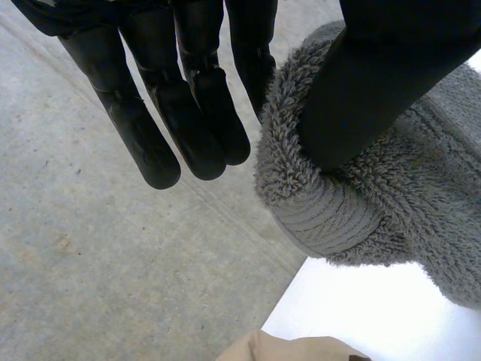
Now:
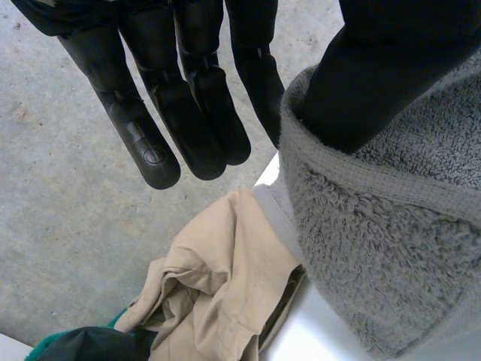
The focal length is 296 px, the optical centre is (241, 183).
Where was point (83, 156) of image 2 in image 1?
[111, 285]
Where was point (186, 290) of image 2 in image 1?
out of view
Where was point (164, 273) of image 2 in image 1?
out of view
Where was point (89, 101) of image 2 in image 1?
[125, 234]
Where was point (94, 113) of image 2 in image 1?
[127, 244]
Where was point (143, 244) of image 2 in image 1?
out of view
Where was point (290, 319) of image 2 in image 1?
out of view
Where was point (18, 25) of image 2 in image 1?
[79, 171]
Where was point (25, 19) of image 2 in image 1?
[85, 166]
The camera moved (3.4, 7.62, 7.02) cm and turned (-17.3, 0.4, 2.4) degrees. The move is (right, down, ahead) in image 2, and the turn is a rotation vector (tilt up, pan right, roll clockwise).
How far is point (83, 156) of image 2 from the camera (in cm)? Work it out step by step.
In image 1: (111, 285)
Lens distortion: small
Without the rotation = (111, 285) rotated by (17.3, -0.4, -2.4) degrees = (118, 197)
Shift in y = 197 - 156 = 41 px
Pixels from centre = 197 - 183 = 14 px
Depth = (focal length × move down - pixels from centre × move ahead) / shift = (296 × 7.62 - 14 × 7.02) / 41 = (2255.52 - 98.28) / 41 = 2157.24 / 41 = 52.6 cm
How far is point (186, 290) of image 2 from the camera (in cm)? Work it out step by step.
In image 1: out of view, so can't triangulate
Depth ≈ 36.6 cm
